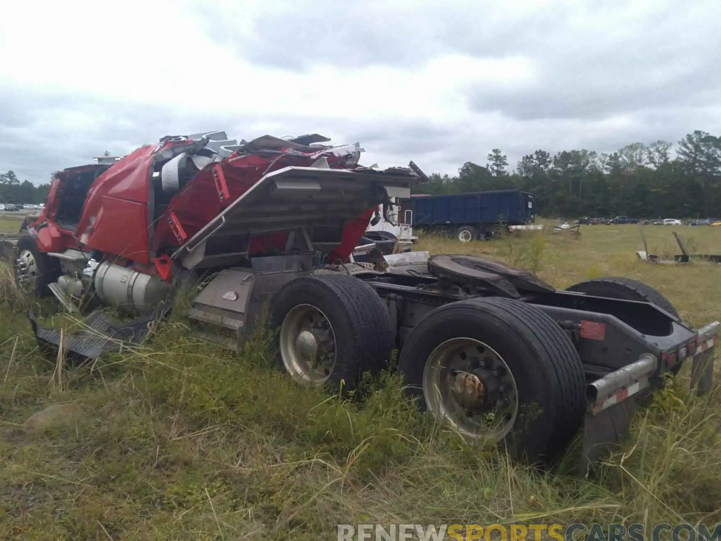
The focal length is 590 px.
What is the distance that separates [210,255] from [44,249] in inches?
117

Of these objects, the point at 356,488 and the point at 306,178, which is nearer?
the point at 356,488

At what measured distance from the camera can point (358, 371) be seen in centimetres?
419

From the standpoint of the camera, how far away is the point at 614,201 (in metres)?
72.7

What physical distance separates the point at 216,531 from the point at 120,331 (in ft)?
9.91

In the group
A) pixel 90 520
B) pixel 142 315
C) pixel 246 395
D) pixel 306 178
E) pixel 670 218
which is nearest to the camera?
pixel 90 520

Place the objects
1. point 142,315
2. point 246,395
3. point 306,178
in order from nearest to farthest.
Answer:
point 246,395
point 306,178
point 142,315

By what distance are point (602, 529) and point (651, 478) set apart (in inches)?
15.3

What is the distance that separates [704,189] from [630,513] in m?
77.2

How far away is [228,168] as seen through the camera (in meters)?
5.43

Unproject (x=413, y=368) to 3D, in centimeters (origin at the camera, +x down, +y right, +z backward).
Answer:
(64, 34, -384)

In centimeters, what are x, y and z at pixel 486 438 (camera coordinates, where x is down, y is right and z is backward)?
(96, 72, -336)

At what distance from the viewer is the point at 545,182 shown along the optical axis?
74.6 meters

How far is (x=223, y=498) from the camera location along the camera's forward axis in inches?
121

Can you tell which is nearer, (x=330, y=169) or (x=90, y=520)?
(x=90, y=520)

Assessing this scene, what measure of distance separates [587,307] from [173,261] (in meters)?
3.88

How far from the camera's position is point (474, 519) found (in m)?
2.88

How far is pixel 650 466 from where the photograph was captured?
10.1 feet

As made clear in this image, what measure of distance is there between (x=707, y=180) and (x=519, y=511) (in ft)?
261

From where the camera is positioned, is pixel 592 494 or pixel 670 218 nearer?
pixel 592 494

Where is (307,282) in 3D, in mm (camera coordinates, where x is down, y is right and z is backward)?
(94, -417, -4625)

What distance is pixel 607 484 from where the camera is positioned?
3.11m

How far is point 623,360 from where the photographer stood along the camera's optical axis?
3631 millimetres
